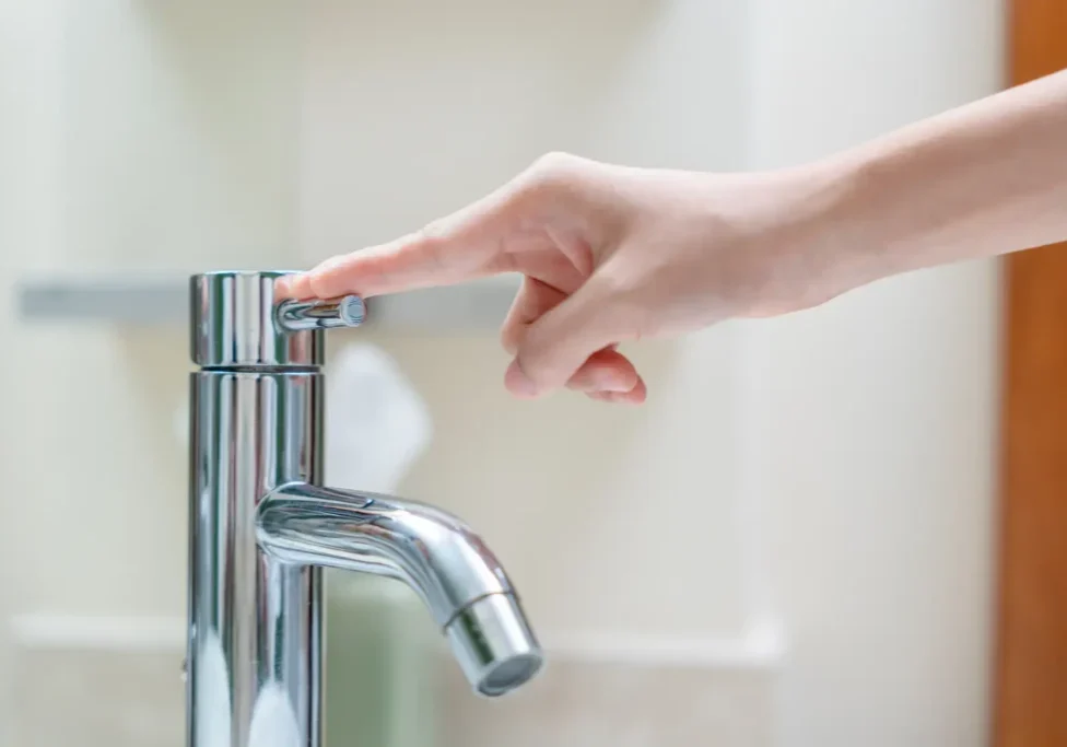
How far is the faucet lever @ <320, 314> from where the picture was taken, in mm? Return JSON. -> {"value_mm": 477}
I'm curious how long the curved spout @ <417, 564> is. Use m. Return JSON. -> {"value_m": 0.095}
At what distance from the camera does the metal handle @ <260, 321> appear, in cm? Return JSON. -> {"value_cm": 48.7}
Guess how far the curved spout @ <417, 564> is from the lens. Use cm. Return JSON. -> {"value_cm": 43.2}
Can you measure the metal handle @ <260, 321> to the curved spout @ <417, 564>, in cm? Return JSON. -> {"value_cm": 10.9}
